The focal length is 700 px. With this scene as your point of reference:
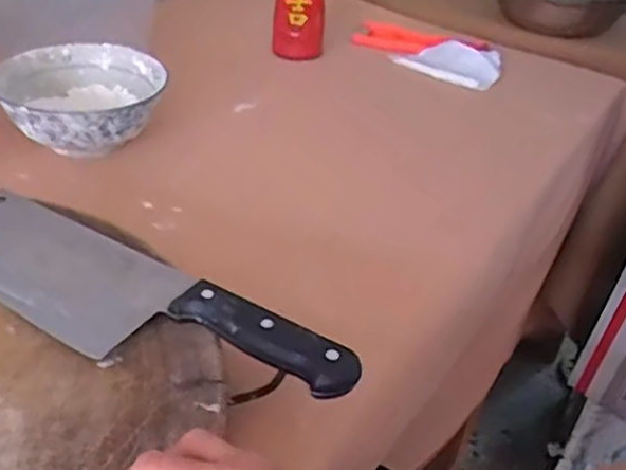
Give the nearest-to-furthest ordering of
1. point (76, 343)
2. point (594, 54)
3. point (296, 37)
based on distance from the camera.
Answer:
point (76, 343)
point (296, 37)
point (594, 54)

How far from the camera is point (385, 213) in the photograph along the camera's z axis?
2.850 feet

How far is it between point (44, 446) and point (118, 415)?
0.036 meters

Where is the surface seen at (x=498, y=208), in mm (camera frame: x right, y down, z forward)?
(210, -31, 805)

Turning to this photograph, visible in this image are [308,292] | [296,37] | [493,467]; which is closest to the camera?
[296,37]

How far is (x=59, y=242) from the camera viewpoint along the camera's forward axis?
438mm

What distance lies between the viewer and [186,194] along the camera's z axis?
97.4 cm

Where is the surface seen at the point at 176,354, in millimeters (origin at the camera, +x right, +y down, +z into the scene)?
(-75, 65, 381)

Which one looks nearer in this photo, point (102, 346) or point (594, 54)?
point (102, 346)

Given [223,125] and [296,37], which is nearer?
[296,37]

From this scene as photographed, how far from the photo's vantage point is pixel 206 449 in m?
0.285

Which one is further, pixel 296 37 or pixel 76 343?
pixel 296 37

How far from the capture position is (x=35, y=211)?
1.528ft

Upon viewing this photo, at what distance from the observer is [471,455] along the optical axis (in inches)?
49.86

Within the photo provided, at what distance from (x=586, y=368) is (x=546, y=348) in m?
0.502

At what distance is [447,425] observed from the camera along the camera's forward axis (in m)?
1.032

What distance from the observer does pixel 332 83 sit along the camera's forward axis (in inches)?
33.22

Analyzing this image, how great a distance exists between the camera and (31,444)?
32.4cm

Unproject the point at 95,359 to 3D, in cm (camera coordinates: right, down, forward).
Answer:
(-11.4, 6.5, 36.6)

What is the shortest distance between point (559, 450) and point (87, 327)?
2.912ft

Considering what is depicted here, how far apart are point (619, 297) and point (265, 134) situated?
1.632ft

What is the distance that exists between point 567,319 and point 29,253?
777mm

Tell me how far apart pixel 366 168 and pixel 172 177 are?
10.93 inches
